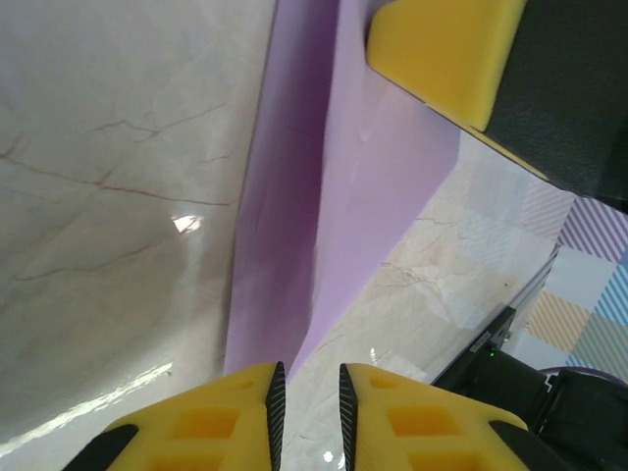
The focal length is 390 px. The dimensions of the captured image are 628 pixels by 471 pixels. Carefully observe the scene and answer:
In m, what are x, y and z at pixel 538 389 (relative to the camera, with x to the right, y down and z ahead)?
(0.213, 0.141, 0.353)

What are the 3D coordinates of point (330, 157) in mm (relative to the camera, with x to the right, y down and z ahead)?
(7, -24, 116)

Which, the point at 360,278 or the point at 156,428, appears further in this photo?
the point at 360,278

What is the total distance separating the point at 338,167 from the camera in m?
0.121

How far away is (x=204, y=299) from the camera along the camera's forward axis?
0.334 ft

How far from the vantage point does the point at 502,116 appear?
8.8cm

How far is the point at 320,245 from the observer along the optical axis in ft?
0.428

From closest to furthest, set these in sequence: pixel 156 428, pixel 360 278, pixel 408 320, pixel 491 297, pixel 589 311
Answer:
pixel 156 428
pixel 360 278
pixel 408 320
pixel 491 297
pixel 589 311

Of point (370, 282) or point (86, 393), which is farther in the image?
point (370, 282)

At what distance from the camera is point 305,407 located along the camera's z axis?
171 mm

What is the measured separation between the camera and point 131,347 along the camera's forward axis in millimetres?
91

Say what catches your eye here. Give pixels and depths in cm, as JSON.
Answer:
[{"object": "cream marble-patterned table", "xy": [98, 197], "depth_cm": 7.2}]

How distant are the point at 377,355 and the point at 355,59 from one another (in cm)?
15.5

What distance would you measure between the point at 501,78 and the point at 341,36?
4.1cm

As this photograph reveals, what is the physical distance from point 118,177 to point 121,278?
2.2 centimetres

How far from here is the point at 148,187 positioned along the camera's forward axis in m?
0.079

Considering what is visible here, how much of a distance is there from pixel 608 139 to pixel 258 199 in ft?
0.277

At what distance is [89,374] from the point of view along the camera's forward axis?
8.6 centimetres
